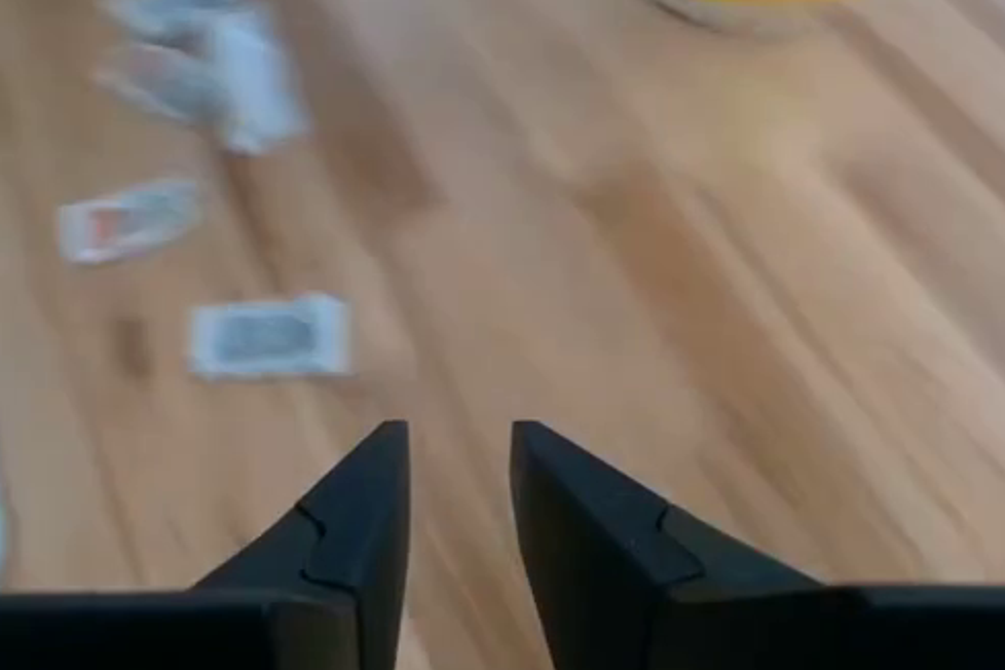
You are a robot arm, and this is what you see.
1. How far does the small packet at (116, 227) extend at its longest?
Based on the photo, the length of the small packet at (116, 227) is estimated at 69 millimeters.
